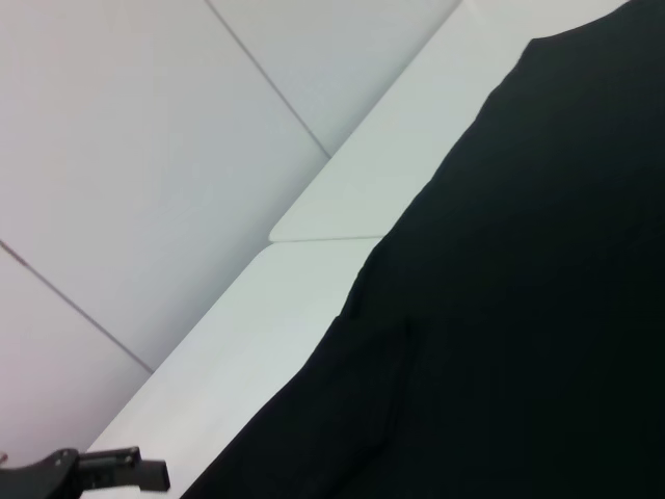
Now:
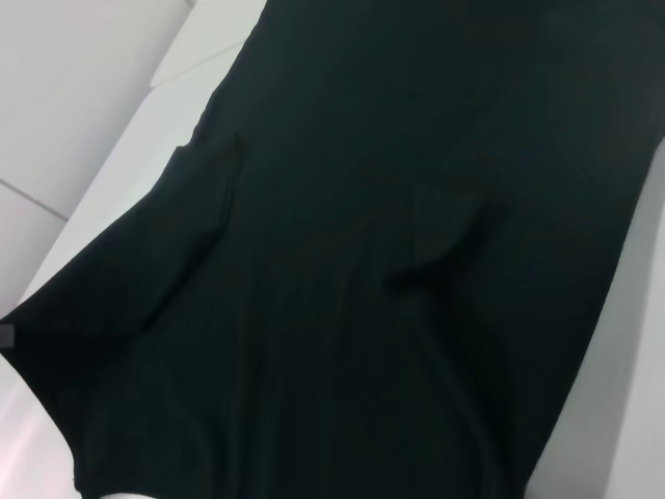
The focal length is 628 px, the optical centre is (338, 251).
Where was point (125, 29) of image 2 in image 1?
[255, 174]
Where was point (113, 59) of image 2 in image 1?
[236, 204]
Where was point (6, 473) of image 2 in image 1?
out of view
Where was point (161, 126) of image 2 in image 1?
[279, 306]
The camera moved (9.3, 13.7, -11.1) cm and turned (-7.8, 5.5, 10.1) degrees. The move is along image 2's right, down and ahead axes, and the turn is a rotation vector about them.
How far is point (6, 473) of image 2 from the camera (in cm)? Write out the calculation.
Match in image 1: out of view, so can't triangulate
Depth ≈ 53.5 cm
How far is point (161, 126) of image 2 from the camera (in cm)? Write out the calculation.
Match in image 1: (279, 306)
Lens distortion: small
Without the rotation = (279, 306) rotated by (7.8, -5.5, -10.1) degrees = (221, 236)
Parallax in y = 236 − 126 = 110 px
Pixels from centre = 236 − 251 = -15 px
Depth = (focal length × move down − pixels from centre × move ahead) ÷ parallax = (628 × 13.7 − (-15) × (-11.1)) ÷ 110 = (8603.6 − 166.5) ÷ 110 = 8437.1 ÷ 110 = 76.7 cm
